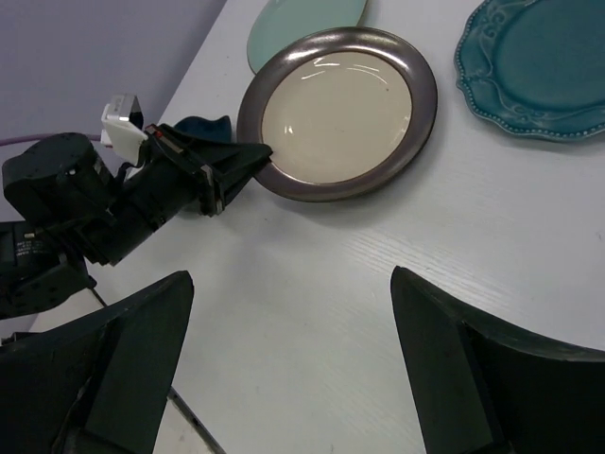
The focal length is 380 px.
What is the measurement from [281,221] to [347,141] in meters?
0.122

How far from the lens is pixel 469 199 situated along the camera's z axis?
1.121ft

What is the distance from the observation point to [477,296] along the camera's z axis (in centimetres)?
31.2

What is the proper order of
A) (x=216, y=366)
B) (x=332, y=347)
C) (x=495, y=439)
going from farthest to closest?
(x=216, y=366), (x=332, y=347), (x=495, y=439)

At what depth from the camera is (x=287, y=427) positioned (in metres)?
0.365

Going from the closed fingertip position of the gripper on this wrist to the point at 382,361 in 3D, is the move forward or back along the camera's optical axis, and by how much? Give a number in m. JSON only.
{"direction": "forward", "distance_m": 0.188}

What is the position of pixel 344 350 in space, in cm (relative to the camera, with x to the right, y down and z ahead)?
(3.9, 11.6, 35.9)

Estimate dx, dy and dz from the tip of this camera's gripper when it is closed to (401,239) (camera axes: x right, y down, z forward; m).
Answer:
(0.100, -0.009, 0.215)

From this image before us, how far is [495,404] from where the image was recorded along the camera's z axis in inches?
2.72

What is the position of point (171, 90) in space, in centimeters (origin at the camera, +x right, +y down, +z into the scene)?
(-25.3, -26.5, 70.7)

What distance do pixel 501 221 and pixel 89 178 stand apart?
34.4 cm

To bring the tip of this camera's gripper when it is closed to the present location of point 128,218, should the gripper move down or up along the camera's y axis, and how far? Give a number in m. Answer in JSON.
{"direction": "up", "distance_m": 0.030}

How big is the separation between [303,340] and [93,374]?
12.55 inches

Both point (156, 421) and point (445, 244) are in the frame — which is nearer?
point (156, 421)

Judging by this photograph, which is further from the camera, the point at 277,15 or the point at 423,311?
the point at 277,15

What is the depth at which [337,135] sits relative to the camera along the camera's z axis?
42.9 cm

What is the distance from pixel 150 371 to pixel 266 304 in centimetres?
31.8

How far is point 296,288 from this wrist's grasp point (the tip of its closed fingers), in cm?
26.5

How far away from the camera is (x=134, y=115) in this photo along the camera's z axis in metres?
0.392

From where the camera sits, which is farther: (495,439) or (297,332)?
(297,332)

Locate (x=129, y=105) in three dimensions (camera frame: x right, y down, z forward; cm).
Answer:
(-18.1, -12.9, 38.4)

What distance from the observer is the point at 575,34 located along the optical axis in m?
0.331

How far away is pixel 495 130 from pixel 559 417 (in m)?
0.347

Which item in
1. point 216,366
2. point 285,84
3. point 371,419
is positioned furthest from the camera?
point 285,84

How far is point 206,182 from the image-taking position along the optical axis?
0.362 m

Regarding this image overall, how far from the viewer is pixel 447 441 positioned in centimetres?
9.4
